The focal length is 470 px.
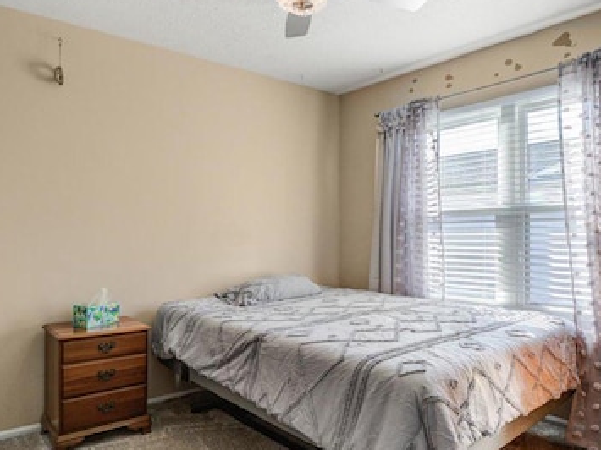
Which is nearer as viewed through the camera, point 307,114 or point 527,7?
point 527,7

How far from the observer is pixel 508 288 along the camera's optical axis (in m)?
3.19

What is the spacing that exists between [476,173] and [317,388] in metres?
2.13

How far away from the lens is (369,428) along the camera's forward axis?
177 centimetres

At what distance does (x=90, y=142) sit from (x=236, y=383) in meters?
1.79

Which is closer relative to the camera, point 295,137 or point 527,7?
point 527,7

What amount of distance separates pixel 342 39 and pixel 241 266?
181 cm

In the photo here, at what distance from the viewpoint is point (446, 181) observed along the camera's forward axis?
3.59 m

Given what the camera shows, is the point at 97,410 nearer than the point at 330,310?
Yes

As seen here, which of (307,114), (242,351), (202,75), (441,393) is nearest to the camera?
(441,393)

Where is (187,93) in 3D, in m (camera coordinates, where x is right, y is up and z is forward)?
(-0.83, 0.94, 3.49)

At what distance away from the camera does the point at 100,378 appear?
2.58 metres

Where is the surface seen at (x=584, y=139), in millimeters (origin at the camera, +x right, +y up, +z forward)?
(1606, 474, 2767)

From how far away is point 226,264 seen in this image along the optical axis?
3.66m

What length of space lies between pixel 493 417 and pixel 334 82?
3.07 m

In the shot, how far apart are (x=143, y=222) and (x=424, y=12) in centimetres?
222

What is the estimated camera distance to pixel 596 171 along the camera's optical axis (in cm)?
270

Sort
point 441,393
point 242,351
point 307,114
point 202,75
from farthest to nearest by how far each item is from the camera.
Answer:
point 307,114, point 202,75, point 242,351, point 441,393

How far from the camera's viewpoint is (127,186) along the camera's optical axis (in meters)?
3.18

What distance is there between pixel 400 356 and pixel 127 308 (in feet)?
6.49

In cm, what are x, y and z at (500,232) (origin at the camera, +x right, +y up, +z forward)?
(135, -6, 327)

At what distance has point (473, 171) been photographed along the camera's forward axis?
3.44 meters

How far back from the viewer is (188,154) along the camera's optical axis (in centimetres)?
349
